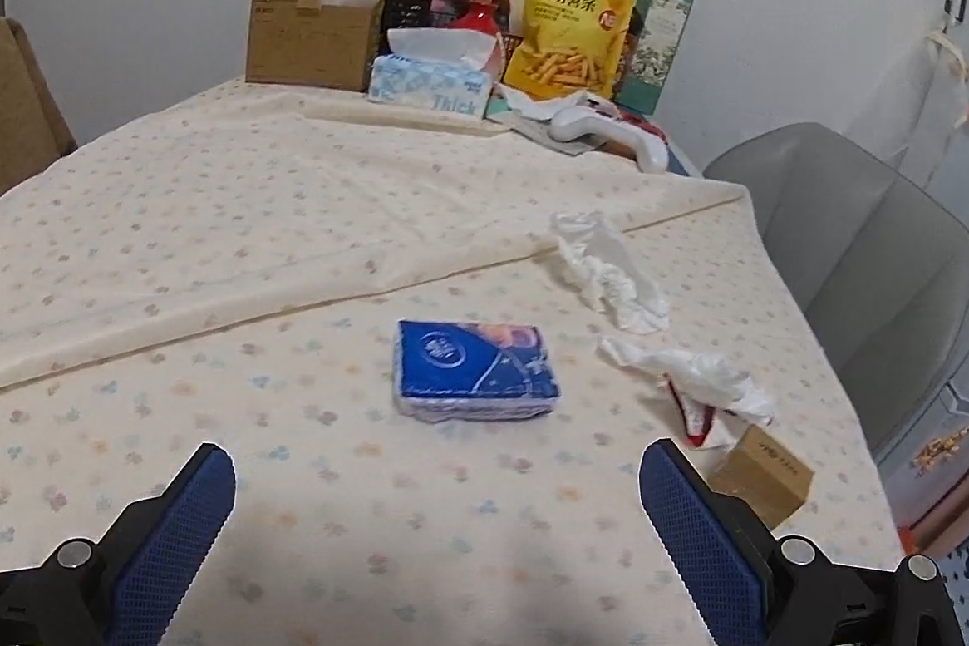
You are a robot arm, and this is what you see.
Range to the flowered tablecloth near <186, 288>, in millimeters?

246 millimeters

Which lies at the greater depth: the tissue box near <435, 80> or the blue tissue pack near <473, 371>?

the tissue box

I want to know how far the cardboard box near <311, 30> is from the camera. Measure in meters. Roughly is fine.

0.57 meters

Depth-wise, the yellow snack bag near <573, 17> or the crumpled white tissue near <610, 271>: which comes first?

the crumpled white tissue

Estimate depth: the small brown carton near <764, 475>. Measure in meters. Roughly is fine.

0.20 meters

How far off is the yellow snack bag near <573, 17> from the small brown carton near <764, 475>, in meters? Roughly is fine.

0.78 meters

